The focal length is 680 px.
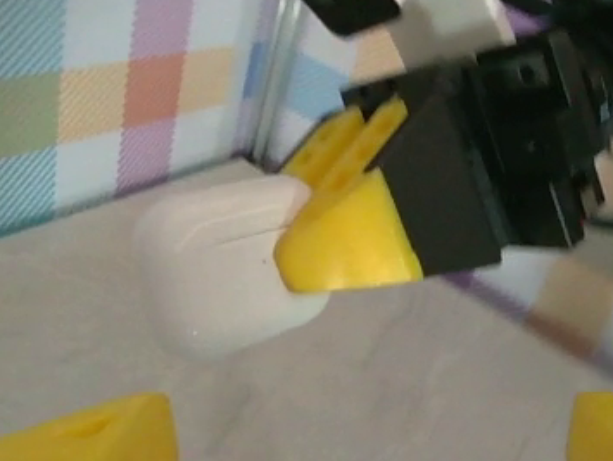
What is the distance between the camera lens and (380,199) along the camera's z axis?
0.606ft

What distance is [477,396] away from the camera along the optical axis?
68.8 cm

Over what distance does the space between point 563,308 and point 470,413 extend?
0.835ft

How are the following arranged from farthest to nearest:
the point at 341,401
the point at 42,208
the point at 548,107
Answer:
the point at 42,208 > the point at 341,401 > the point at 548,107

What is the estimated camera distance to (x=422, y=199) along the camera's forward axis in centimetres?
19.3

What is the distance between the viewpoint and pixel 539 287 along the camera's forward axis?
0.855 metres

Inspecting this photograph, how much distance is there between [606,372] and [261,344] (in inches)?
17.71

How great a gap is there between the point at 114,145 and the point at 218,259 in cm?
69.2

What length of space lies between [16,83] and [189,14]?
229 millimetres

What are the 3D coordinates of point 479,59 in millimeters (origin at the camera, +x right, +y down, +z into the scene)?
(57, -56, 214)

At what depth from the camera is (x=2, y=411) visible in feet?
1.833

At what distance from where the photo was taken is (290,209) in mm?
192

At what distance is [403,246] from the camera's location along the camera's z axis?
190 mm

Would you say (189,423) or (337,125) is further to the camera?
(189,423)

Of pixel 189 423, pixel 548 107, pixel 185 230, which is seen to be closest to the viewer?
pixel 185 230

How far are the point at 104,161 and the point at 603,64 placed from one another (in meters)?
0.683

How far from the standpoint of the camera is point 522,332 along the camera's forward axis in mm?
798

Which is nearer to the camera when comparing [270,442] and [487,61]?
[487,61]

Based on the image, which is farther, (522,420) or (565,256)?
(565,256)

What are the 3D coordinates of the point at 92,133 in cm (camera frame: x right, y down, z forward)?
(-24.4, -11.2, 79.3)

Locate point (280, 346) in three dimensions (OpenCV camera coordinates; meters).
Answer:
(-0.024, 0.113, 0.688)

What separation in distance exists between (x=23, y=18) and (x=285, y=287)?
57.4 cm

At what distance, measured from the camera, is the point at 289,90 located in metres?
1.001
